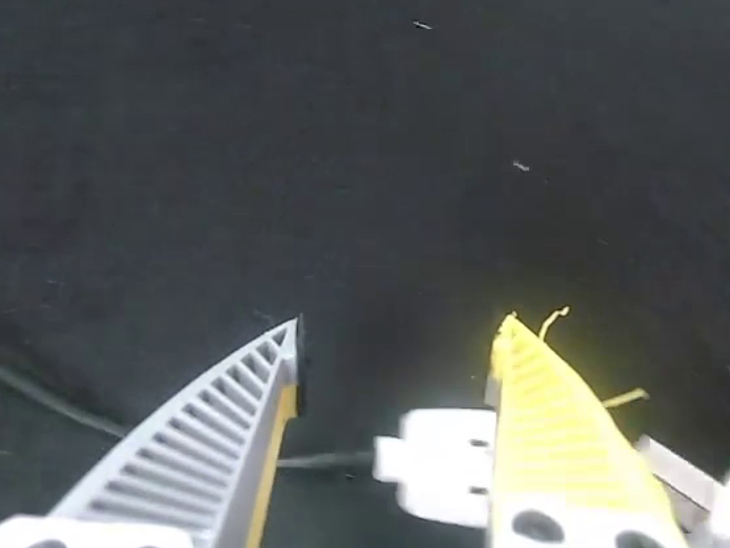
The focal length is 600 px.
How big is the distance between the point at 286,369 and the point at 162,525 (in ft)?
0.133

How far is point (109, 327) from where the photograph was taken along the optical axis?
0.584ft

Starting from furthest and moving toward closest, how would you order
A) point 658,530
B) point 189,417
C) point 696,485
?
1. point 696,485
2. point 189,417
3. point 658,530

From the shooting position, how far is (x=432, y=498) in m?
0.161

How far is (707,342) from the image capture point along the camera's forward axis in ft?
0.677

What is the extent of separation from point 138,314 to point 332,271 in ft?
0.200

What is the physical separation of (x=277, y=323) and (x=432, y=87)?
10.9 centimetres

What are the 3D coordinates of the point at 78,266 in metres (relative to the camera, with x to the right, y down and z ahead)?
(-0.087, -0.002, 0.182)

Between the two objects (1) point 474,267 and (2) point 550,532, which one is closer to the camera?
(2) point 550,532

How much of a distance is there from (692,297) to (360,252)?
0.387 ft

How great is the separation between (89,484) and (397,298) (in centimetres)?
12.4

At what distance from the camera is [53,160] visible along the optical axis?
0.194 m

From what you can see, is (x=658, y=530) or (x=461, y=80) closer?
(x=658, y=530)

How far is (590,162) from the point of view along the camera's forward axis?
0.224 meters

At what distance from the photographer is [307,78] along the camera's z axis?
0.721 feet

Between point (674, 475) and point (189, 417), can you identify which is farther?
point (674, 475)

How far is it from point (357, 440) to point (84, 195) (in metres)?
0.116

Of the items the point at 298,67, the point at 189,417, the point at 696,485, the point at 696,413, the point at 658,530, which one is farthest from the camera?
the point at 298,67

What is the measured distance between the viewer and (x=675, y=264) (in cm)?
21.5

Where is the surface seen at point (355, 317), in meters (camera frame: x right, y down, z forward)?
(-0.003, 0.014, 0.191)

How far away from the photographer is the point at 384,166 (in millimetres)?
211

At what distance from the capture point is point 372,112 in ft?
0.717

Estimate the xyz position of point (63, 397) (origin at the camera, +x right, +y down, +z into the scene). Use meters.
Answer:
(-0.085, 0.035, 0.169)
